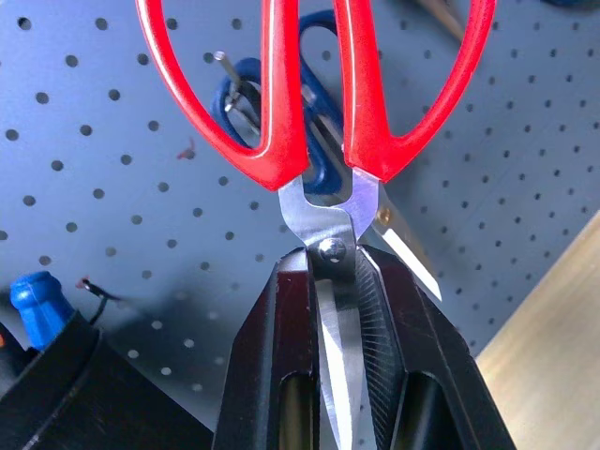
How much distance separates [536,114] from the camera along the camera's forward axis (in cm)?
27.4

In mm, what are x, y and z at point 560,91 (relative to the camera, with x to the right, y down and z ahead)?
(198, -102, 274)

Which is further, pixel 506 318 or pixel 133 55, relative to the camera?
pixel 506 318

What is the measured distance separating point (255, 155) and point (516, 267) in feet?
0.987

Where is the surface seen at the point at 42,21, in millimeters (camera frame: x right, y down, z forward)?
(-132, -106, 189)

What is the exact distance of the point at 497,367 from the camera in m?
0.280

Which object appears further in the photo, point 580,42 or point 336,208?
point 580,42

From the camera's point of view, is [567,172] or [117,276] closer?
[117,276]

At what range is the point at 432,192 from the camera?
269 millimetres

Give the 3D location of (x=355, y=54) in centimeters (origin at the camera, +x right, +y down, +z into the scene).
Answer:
(1.4, -4.0, 8.6)

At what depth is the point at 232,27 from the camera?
208mm

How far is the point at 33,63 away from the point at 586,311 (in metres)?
0.382

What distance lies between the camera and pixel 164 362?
0.823ft

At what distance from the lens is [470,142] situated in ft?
0.871

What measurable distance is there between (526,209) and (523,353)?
114mm

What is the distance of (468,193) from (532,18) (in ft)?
0.418

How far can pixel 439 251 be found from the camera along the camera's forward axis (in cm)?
28.8

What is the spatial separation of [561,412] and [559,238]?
145 millimetres

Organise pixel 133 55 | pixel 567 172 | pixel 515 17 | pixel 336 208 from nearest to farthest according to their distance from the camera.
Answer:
pixel 336 208
pixel 133 55
pixel 515 17
pixel 567 172

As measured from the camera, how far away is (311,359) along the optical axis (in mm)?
61

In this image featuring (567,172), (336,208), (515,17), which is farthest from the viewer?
(567,172)

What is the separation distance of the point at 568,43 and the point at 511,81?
53 millimetres

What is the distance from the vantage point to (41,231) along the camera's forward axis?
21.3cm
